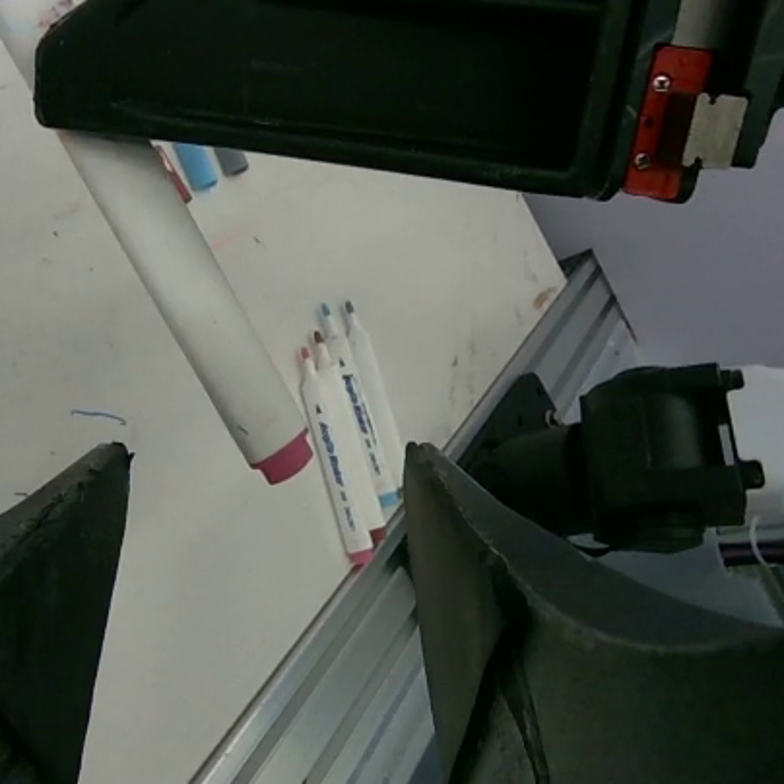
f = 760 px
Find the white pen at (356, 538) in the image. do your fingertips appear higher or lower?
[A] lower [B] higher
B
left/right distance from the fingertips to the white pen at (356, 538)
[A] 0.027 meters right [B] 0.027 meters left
A
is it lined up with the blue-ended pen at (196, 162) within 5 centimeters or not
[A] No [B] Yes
A
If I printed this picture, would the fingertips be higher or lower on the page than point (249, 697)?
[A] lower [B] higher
B
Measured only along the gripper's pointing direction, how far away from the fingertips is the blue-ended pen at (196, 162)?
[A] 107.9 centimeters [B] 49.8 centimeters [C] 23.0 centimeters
C
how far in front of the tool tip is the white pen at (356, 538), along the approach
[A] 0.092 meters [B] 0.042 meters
A
